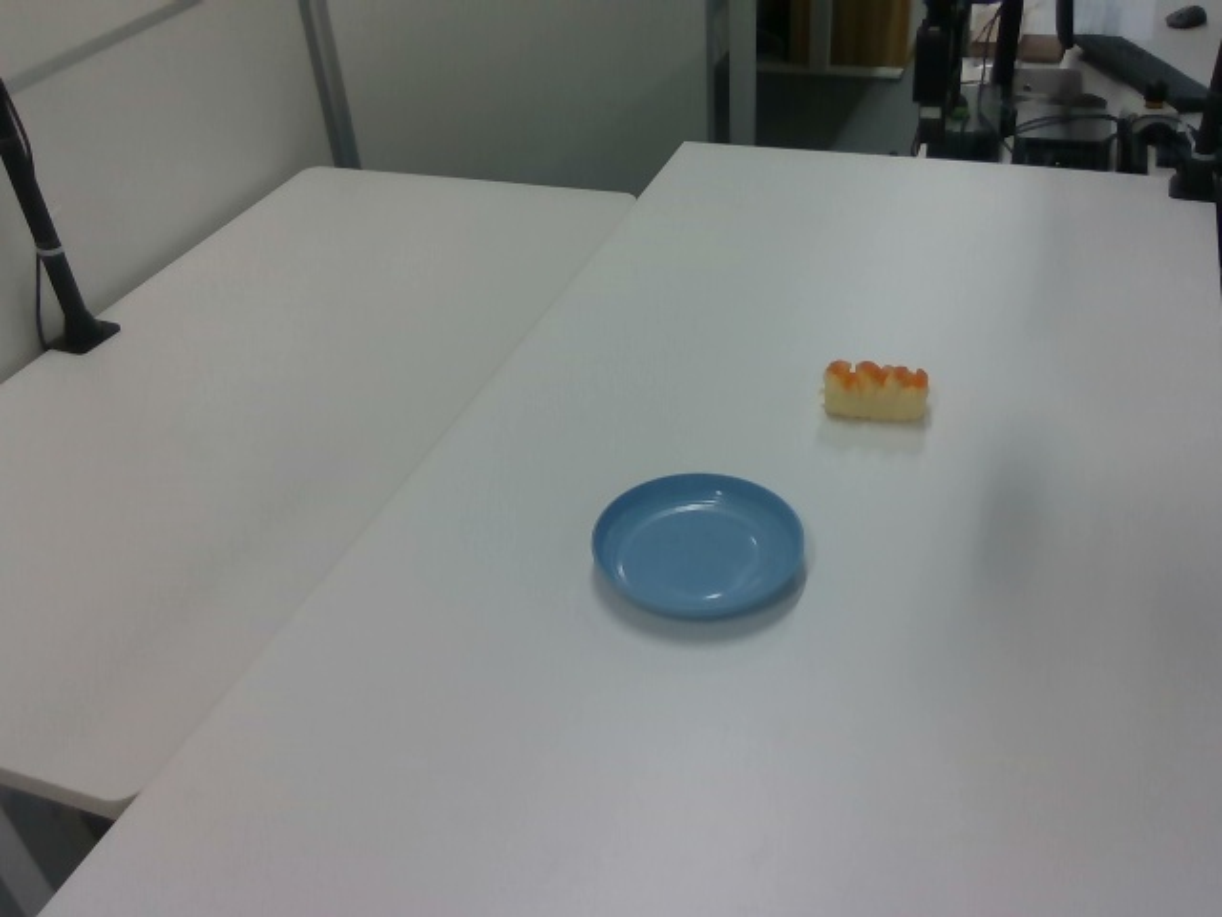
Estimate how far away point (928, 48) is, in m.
0.939
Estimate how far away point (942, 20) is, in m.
0.952
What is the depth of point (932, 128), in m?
0.992
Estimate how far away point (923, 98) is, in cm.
96.1
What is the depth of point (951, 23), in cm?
95.2
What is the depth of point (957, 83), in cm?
105.9
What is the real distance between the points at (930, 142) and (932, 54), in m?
0.086
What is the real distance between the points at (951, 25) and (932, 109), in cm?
6.7
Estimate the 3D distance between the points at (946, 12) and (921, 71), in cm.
5.1
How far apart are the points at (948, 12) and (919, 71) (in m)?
0.052
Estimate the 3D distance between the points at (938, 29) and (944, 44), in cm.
1.7
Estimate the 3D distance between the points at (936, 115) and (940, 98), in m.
0.029
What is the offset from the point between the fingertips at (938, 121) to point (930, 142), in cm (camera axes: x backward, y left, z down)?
3.6, 1.7, 2.9
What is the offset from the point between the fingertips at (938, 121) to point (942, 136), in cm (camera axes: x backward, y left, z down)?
4.3, 0.9, 2.5
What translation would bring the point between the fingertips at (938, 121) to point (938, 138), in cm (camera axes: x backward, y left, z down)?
4.2, 1.2, 2.7
